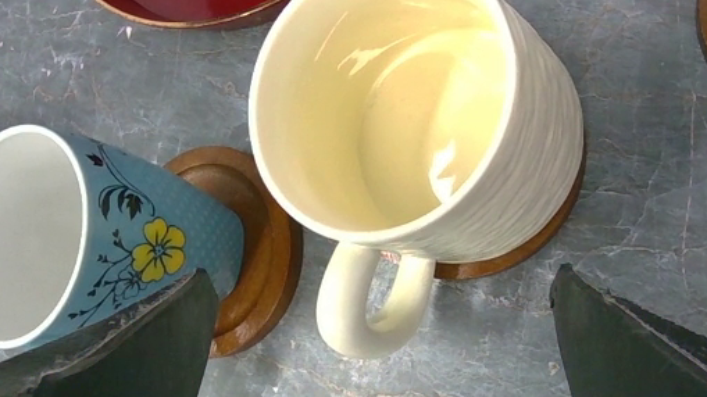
Looking at the image, how far left or right of the fingertips is the blue mug at pixel (42, 249) in cm?
14.5 cm to the left.
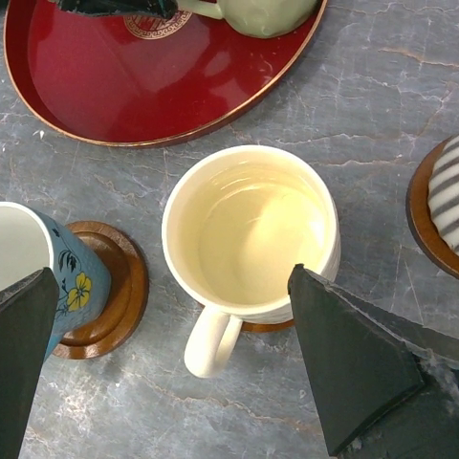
Looking at the image, how far left or right of the fingertips is the light blue cup at pixel (5, 241) in cm?
11.0 cm to the left.
